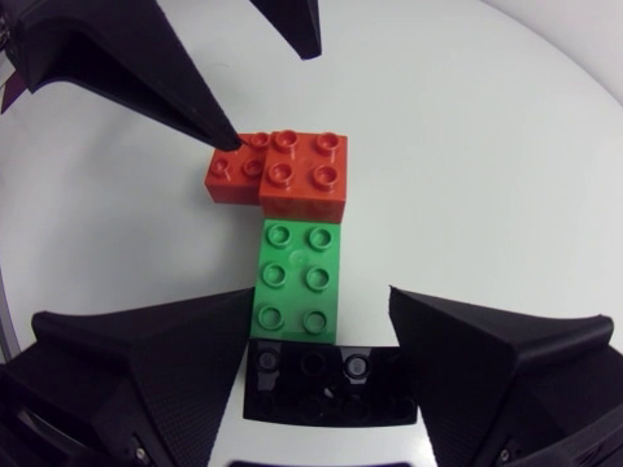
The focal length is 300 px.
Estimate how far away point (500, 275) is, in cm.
17.3
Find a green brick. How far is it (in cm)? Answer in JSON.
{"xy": [296, 284], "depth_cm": 12.7}
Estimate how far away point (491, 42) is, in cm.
33.1
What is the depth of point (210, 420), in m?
0.07
